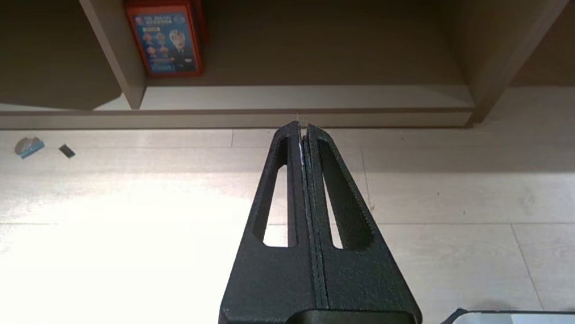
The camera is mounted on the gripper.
From the surface at [459, 194] to the surface at [158, 45] it is 0.747 m.
The depth at the surface at [555, 185] is 0.842 m.
The surface at [158, 45] has a depth from the camera of 0.814 m.
The distance from the camera to the surface at [488, 17] comes out to 0.800 m.
The distance between the lens and the surface at [30, 183] is 0.807 m.
